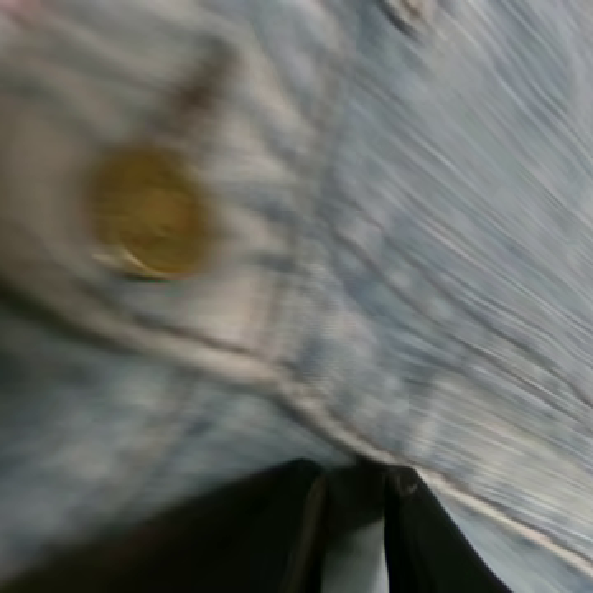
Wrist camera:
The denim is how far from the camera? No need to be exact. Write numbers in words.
Fourteen centimetres
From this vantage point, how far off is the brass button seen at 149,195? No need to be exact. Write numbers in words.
Eight centimetres
